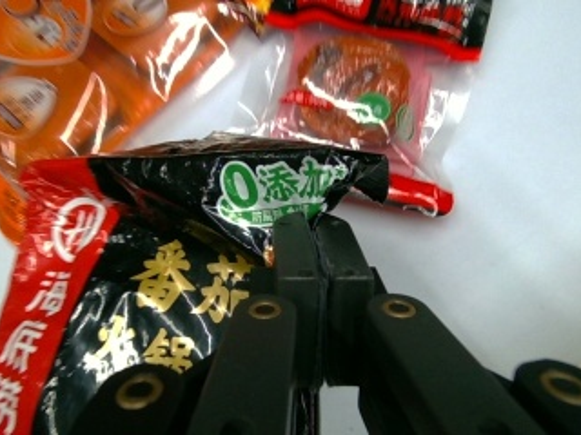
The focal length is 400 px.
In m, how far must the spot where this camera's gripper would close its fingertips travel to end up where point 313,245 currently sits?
0.023

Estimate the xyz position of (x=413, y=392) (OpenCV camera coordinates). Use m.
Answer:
(0.016, 0.024, 0.054)

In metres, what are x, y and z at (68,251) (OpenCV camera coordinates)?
(-0.078, 0.012, 0.135)

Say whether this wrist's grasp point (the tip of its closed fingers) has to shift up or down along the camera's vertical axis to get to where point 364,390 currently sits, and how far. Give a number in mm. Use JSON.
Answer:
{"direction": "down", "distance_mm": 26}

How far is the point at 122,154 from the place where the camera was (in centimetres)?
11.6

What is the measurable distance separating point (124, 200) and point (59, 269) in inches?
1.35

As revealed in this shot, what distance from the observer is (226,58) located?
0.226m

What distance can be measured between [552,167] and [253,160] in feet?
0.558

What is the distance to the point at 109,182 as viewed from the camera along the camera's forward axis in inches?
4.80

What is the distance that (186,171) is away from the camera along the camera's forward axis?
104 millimetres

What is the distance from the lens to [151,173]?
10.7cm

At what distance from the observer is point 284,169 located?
0.102 m

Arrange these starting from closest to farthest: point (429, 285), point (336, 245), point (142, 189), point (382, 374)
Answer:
point (382, 374) < point (336, 245) < point (142, 189) < point (429, 285)

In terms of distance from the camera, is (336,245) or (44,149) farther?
(44,149)

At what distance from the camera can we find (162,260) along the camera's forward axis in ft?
0.396

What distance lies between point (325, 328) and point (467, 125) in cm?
16.8

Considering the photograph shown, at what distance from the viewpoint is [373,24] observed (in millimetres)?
213

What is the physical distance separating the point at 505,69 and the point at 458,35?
3.3cm

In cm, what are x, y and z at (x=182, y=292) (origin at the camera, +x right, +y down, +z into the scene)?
(-3.1, 2.2, 11.2)

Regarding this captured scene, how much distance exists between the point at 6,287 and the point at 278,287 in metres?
0.181

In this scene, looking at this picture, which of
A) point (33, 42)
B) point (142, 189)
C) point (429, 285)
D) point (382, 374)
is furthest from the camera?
point (33, 42)

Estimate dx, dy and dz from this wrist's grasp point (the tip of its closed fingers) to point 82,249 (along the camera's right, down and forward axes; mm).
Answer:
(-76, 4, 20)

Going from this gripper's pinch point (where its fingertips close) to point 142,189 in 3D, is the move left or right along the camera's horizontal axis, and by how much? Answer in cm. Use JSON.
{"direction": "left", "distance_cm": 4.7}

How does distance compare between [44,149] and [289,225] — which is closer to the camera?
[289,225]

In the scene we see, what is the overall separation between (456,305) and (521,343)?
31mm

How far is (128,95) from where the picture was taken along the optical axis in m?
0.207

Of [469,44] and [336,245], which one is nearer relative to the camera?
[336,245]
